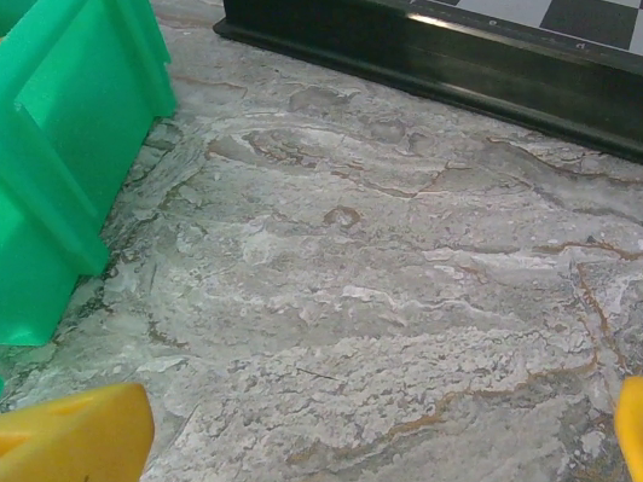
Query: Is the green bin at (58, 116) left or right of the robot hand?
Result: left
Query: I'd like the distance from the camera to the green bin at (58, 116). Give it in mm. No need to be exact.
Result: 152 millimeters
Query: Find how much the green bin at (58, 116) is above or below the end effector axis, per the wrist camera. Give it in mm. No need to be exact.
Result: up by 39 millimeters
